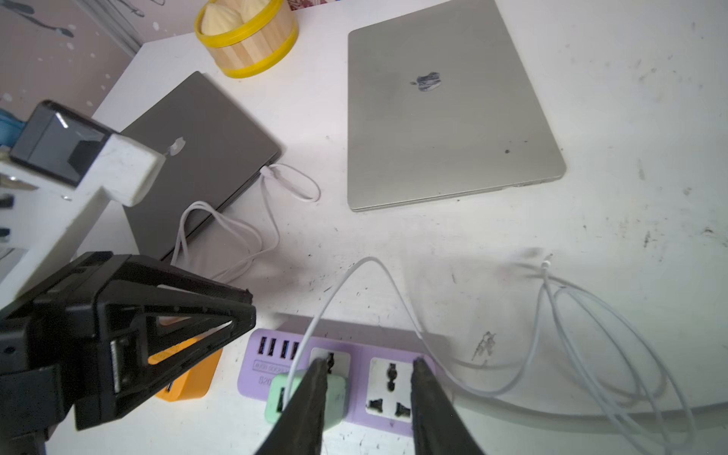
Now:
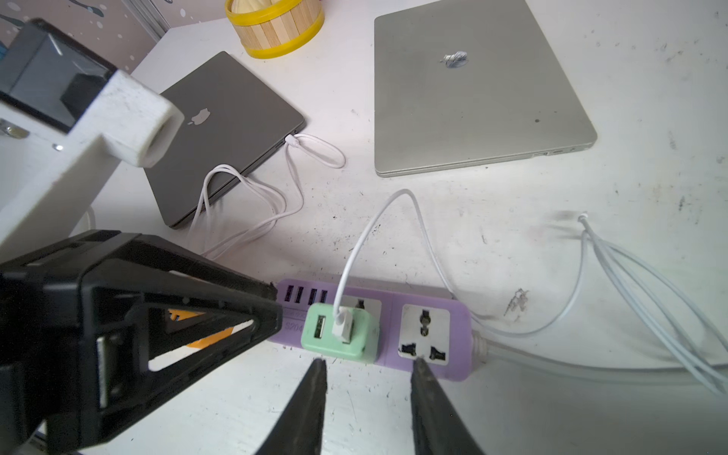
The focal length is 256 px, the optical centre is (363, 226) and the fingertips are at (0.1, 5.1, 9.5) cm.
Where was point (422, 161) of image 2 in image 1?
[395, 196]
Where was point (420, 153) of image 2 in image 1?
[392, 187]
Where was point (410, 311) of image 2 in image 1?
[378, 365]
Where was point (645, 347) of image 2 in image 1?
[604, 393]
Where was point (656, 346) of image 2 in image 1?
[613, 392]
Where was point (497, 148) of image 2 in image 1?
[468, 182]
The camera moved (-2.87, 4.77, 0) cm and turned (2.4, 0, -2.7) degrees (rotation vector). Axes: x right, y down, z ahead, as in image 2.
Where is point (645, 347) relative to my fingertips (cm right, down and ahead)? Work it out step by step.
Match in image 1: (604, 393)
Lens distortion: small
Without the rotation = (604, 393) rotated by (-2.4, 0, 2.7) degrees = (603, 420)
Parallax in y = 420 - 347 = 73 px
Pixels from centre = 420 - 226 = 194 px
Depth = (focal length * move down - pixels from centre * move ahead) / parallax = (256 * 4.77 - 194 * 0) / 73 = (1221.12 - 0) / 73 = 1221.12 / 73 = 16.7 cm
Right of the camera ~ 18.5 cm
Down from the camera ~ 7.5 cm
From the fingertips = (right, down, depth) - fingertips = (18.5, 7.5, 16.7) - (0.1, 5.1, 9.5) = (18.4, 2.4, 7.2) cm
Is that point where the fingertips would close? no
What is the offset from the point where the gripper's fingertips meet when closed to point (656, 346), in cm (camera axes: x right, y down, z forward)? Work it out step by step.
Match in image 1: (613, 392)
Lens distortion: small
Without the rotation = (613, 392) rotated by (-2.4, 0, 2.7) degrees = (612, 420)
Parallax in y = 420 - 346 = 74 px
Pixels from centre = 420 - 226 = 194 px
Depth = (focal length * move down - pixels from centre * move ahead) / parallax = (256 * 4.77 - 194 * 0) / 74 = (1221.12 - 0) / 74 = 1221.12 / 74 = 16.5 cm
Right of the camera ~ 19.0 cm
Down from the camera ~ 7.3 cm
From the fingertips = (right, down, depth) - fingertips = (19.0, 7.3, 16.5) - (0.1, 5.1, 9.5) = (18.9, 2.2, 7.0) cm
Is that point where the fingertips would close? no
